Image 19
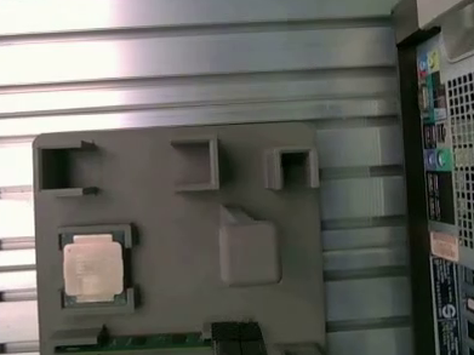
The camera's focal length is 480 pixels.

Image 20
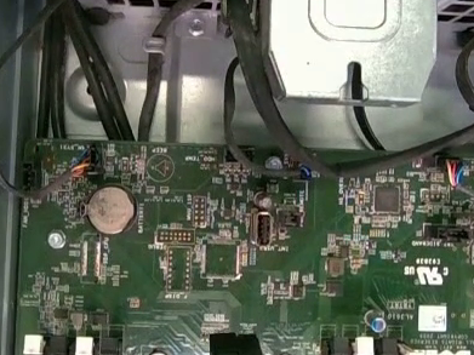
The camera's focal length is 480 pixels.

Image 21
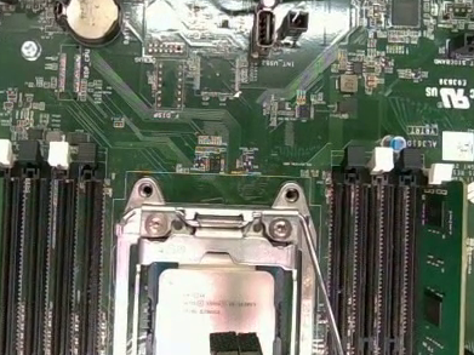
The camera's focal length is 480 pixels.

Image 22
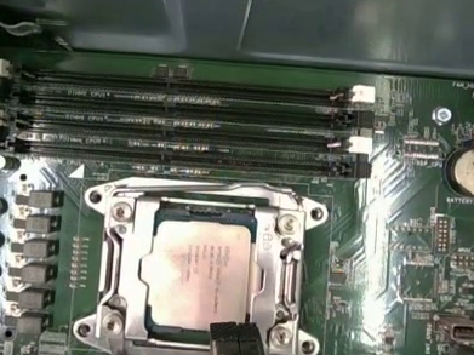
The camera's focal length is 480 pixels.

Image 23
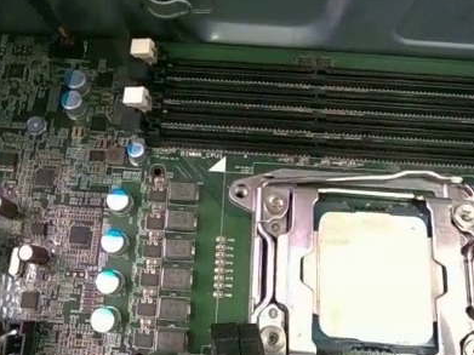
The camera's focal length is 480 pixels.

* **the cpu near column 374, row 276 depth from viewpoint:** 17.0 centimetres
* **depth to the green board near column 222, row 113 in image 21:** 18.5 centimetres
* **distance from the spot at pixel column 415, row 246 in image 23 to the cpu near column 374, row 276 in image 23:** 1.9 centimetres
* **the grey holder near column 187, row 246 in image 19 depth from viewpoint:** 36.9 centimetres
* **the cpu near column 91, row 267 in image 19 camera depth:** 34.8 centimetres
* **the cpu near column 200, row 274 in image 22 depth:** 19.6 centimetres
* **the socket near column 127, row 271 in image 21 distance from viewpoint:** 18.0 centimetres
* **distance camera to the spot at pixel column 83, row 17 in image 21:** 17.4 centimetres
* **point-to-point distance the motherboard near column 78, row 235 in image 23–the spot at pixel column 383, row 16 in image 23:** 13.9 centimetres
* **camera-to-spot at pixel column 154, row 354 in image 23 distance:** 16.6 centimetres
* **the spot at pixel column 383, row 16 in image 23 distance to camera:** 18.0 centimetres
